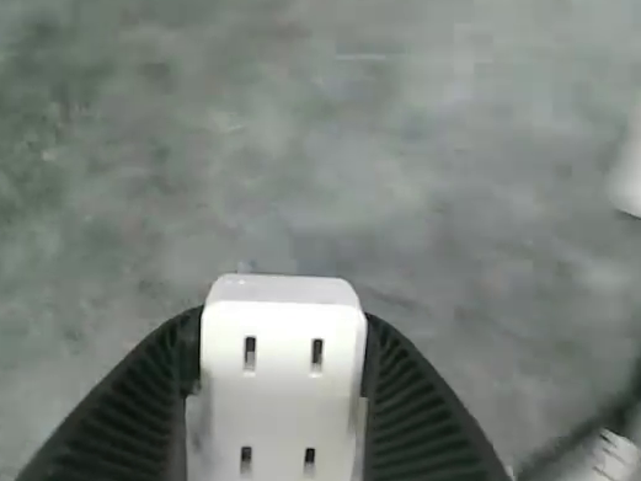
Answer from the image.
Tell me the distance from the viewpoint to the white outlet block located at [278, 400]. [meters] 0.110m
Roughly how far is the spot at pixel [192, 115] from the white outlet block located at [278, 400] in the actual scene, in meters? 0.091m
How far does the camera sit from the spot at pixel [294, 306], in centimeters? 10.9cm
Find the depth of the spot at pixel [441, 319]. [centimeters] 18.2cm
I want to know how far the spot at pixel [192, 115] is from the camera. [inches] 6.4in
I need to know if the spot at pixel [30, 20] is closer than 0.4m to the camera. yes
